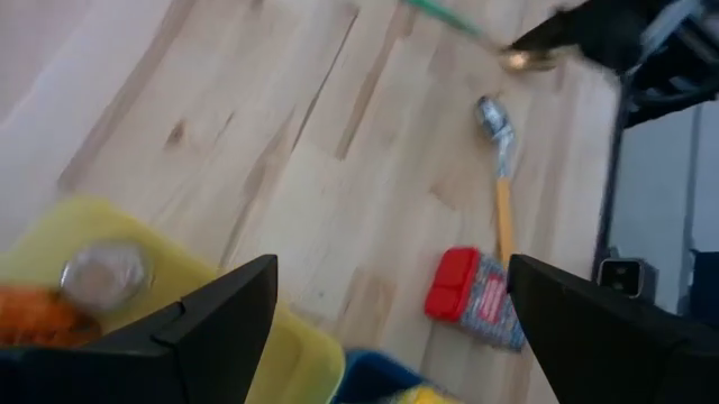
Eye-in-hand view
<question>Along the approach direction, how far must the gripper still advance to reach the yellow bin at (x=170, y=293) (centimeters)?</question>
<answer>12.1 centimetres or so.</answer>
<question>Where do I need to move, side to side and up and down, to be pointing at the yellow bin at (x=170, y=293) (centimeters)?</question>
<answer>14.6 centimetres left and 8.9 centimetres down.</answer>
